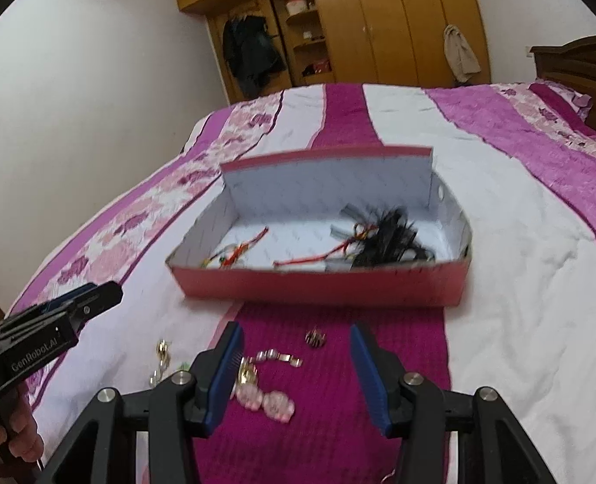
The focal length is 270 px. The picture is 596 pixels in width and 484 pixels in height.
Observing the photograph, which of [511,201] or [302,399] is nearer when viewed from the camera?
[302,399]

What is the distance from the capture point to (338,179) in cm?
31.7

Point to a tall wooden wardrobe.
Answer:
(382, 20)

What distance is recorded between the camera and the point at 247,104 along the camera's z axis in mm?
1190

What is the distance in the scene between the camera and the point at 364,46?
1.908 meters

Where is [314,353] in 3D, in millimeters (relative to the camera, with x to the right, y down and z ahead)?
(12, 80, 181)

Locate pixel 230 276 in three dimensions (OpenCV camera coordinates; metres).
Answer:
(-0.056, 0.028, 0.215)

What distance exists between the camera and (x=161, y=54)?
1789 millimetres

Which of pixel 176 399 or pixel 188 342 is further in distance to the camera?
pixel 188 342

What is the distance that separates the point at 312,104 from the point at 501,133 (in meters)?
0.764

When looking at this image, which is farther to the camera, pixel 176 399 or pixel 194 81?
pixel 194 81

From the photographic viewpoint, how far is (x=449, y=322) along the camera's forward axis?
0.573 ft

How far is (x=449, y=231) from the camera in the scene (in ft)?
0.802

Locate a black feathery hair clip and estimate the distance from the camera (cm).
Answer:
(391,237), 18.2 cm

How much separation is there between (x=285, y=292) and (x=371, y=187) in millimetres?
177

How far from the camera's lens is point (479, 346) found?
148 mm

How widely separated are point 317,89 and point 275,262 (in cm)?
111.2

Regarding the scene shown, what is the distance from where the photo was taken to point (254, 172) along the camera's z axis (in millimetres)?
332

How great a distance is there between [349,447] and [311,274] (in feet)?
0.397
